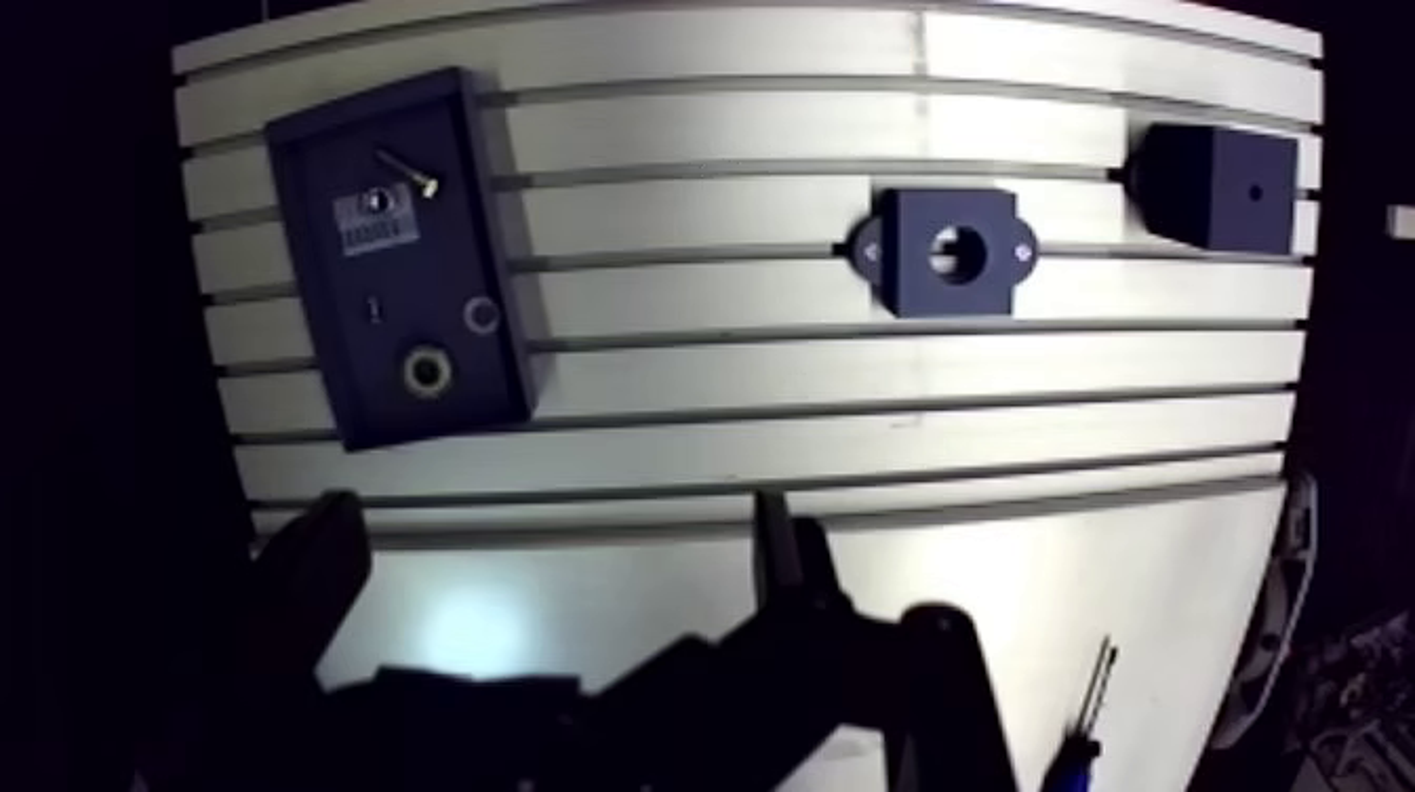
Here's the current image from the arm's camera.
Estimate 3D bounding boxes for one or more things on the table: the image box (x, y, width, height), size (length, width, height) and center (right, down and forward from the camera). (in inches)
1. purple block with hole: [1127, 124, 172, 131]; [3.7, 2.9, 2.8]; [12.4, -5.3, 16.7] in
2. purple block with hole: [851, 190, 187, 128]; [4.6, 2.8, 1.0]; [5.6, -3.4, 18.0] in

